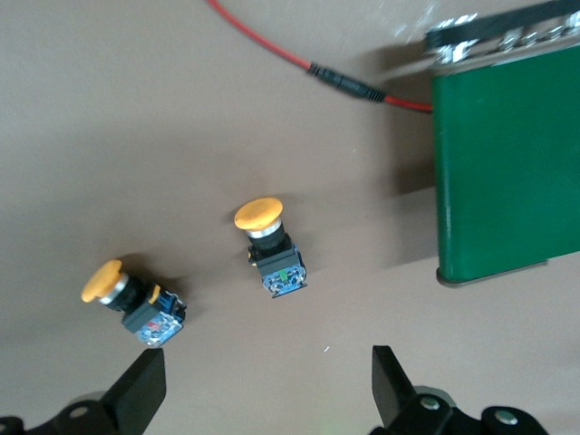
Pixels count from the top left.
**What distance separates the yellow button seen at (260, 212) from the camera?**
269 mm.

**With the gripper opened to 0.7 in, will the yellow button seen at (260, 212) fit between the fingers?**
No.

